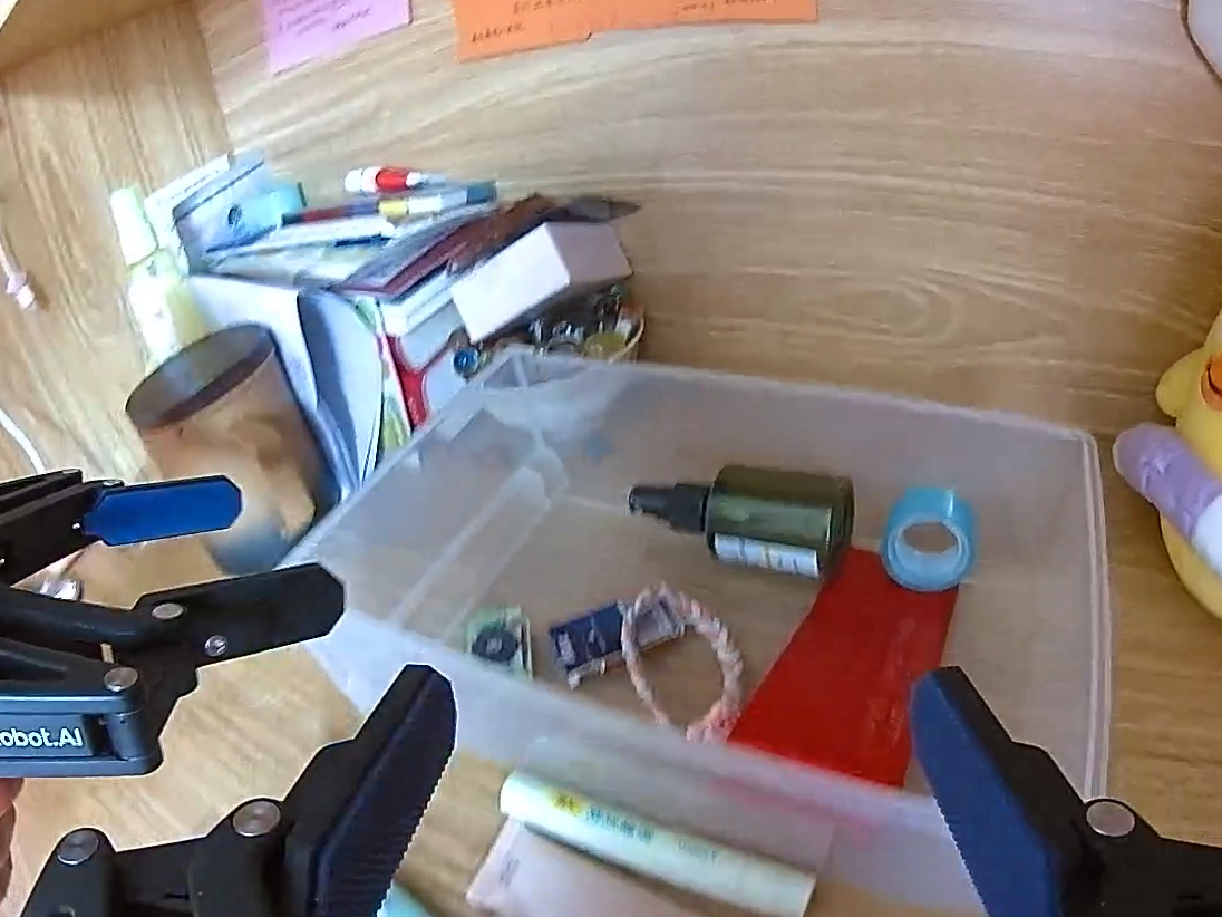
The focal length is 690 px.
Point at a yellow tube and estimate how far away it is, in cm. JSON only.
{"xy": [658, 841], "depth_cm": 19.4}
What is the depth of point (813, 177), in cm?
31.7
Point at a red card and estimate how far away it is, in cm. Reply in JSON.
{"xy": [860, 664], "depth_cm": 23.2}
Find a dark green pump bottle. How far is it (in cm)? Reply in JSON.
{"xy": [763, 520], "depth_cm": 26.8}
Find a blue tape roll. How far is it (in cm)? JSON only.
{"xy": [929, 538], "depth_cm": 26.3}
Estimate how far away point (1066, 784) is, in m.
0.07
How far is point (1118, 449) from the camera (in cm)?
24.9
